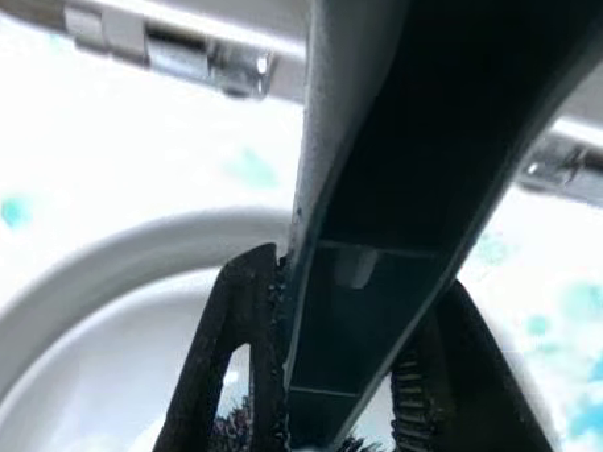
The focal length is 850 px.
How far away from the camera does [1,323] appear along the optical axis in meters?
0.38

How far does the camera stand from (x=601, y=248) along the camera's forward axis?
0.38 m

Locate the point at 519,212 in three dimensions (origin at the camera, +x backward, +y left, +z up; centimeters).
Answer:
(-39.1, -9.7, 0.5)

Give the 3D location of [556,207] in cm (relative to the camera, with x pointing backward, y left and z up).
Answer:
(-39.0, -11.4, 0.7)

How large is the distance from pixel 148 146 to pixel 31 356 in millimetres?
121

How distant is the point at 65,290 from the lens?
39.9 cm

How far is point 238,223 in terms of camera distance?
15.84 inches

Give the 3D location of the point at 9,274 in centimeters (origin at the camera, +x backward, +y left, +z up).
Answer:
(-38.1, 13.3, -2.2)

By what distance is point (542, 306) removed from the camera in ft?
1.24

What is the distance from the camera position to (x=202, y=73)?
409 mm

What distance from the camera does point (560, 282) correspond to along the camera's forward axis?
38.0cm

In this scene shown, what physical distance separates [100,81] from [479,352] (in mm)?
348

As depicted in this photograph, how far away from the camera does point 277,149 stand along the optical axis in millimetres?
405

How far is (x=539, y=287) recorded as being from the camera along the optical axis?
379mm
